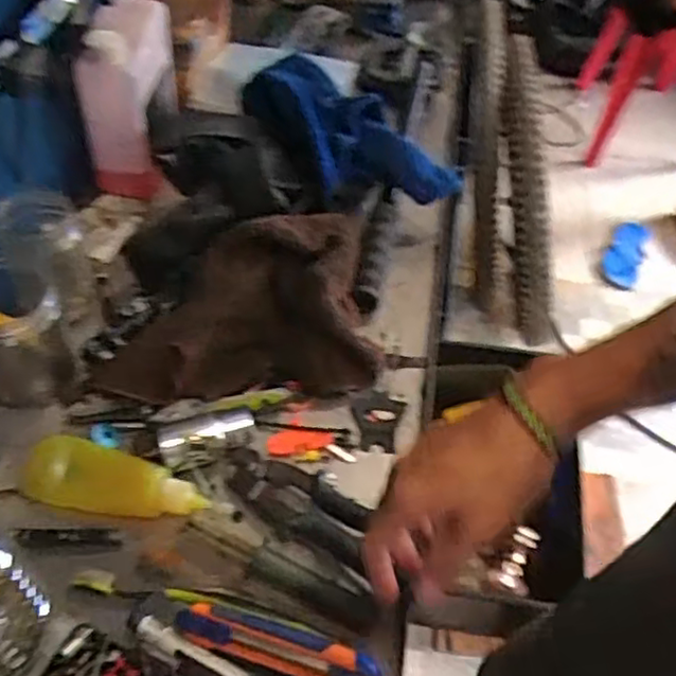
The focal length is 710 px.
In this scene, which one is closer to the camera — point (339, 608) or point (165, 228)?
point (339, 608)

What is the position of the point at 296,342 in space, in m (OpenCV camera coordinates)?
(-0.040, 0.005, 0.667)

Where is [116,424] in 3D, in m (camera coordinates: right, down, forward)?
(-0.199, 0.077, 0.622)

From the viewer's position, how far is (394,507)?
0.433 m

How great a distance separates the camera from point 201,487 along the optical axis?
565 millimetres

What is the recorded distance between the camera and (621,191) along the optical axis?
2415 mm

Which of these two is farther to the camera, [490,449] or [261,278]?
[261,278]

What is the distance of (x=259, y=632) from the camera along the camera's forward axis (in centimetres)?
49.1

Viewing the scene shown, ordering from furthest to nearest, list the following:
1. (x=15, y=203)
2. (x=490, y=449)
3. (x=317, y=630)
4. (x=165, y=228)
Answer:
1. (x=165, y=228)
2. (x=15, y=203)
3. (x=317, y=630)
4. (x=490, y=449)

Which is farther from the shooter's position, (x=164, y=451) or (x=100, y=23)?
(x=100, y=23)

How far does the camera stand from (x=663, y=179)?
2451 mm

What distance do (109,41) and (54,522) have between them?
17.95 inches

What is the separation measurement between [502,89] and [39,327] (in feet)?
3.891

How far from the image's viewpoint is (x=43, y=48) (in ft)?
1.995

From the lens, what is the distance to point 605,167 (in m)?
2.434

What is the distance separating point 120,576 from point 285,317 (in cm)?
27.3

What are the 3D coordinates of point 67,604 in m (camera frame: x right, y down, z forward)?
(-0.206, 0.202, 0.517)

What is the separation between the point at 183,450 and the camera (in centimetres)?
57.6

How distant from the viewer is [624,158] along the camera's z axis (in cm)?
245.6

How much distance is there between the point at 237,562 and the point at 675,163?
7.828ft

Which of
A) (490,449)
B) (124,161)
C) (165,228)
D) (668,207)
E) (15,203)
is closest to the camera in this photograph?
(490,449)

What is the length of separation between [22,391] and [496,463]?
1.481 ft

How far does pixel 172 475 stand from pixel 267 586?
4.72 inches
